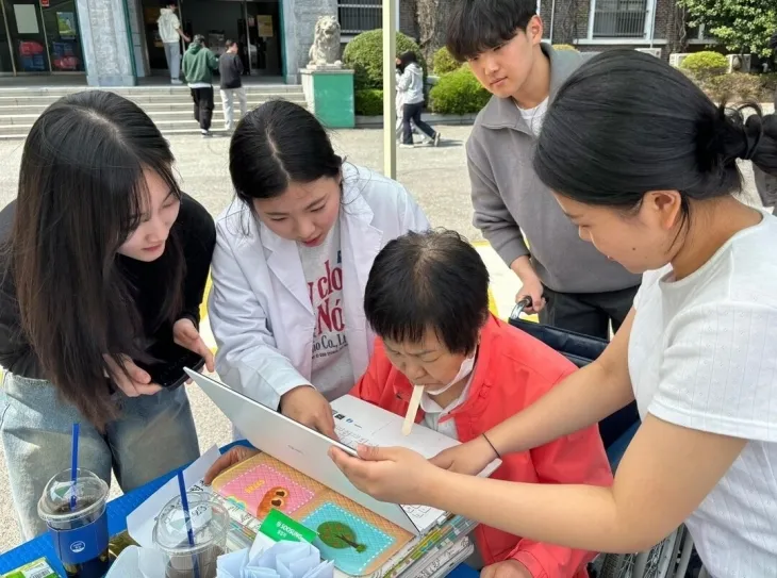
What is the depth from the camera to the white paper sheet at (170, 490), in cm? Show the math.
Edge pixels: (213, 445), (140, 546)
True size parallel to the image plane ≈ 22.3 cm
Apparent size = √((213 − 140)² + (546 − 445)²) = 125 px
Focal length ≈ 650 px
Depth = focal length × true size ÷ apparent size = 650 × 22.3 ÷ 125 = 116.0 cm
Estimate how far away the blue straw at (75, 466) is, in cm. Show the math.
Edge pixels: (76, 423), (73, 508)
True size parallel to the image plane ≈ 15.1 cm
Apparent size = √((76 − 73)² + (508 − 423)²) = 85 px
Depth = focal length × true size ÷ apparent size = 650 × 15.1 ÷ 85 = 115.5 cm
